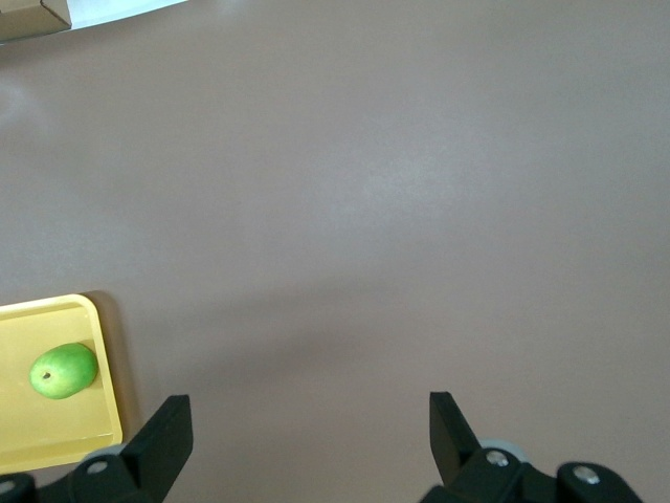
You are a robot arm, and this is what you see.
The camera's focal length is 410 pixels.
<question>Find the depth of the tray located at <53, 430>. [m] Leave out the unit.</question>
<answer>0.661</answer>
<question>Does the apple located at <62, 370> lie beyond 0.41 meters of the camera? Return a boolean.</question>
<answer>true</answer>
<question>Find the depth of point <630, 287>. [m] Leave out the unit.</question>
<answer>0.622</answer>
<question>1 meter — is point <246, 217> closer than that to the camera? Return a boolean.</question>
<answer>true</answer>
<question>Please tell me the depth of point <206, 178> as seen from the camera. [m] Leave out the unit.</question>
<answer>0.634</answer>
